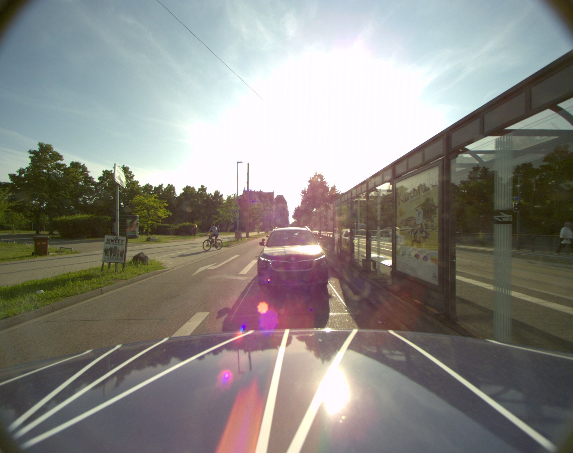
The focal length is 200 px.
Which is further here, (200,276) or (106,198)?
(106,198)

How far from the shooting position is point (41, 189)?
28.4m

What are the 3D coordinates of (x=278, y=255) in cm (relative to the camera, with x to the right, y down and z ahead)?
(-22, 66, 504)

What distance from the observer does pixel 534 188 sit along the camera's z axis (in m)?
19.8

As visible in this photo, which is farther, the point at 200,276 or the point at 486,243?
the point at 486,243

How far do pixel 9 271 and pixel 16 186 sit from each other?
3728cm

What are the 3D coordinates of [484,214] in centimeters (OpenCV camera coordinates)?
(2202, -154, 2245)

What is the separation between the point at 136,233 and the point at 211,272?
1964 centimetres

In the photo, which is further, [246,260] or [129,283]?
[246,260]

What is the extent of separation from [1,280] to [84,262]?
304 centimetres

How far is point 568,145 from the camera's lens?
8.53 ft

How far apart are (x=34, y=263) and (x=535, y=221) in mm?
42782

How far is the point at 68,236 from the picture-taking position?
25.9m

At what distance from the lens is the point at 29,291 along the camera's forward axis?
15.9 feet

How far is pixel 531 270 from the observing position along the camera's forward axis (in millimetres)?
8032

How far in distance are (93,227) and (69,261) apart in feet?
61.7

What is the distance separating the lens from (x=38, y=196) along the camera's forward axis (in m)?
27.6

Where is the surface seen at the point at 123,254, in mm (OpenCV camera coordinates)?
(-5259, 818, 6440)

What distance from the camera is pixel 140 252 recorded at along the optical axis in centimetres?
1221

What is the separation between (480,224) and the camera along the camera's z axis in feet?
73.5

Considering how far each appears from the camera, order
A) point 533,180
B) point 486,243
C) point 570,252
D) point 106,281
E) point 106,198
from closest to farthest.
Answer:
point 106,281 → point 570,252 → point 486,243 → point 533,180 → point 106,198

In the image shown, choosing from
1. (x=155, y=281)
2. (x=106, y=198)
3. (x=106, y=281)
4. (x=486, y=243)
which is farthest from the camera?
(x=106, y=198)

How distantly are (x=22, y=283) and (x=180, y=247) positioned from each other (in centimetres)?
959
